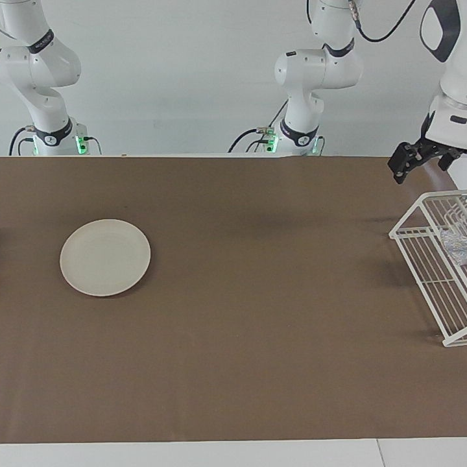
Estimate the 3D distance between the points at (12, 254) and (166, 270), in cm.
39.9
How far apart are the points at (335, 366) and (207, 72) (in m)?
1.301
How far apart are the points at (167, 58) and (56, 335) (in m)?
1.231
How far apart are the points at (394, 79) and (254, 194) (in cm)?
110.8
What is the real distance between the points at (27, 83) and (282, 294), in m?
0.899
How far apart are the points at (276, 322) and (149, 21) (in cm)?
122.6
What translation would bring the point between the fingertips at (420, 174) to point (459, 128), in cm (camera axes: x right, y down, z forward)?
-6.2, -3.8, -19.4
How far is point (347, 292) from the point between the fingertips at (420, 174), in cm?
33.4
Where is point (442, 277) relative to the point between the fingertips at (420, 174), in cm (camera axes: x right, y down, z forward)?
18.7, 22.6, 21.7
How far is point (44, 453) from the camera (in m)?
0.767
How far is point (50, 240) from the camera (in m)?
1.058
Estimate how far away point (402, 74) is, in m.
1.750
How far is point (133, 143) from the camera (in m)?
2.020
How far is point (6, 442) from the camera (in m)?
0.777
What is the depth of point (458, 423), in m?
0.813
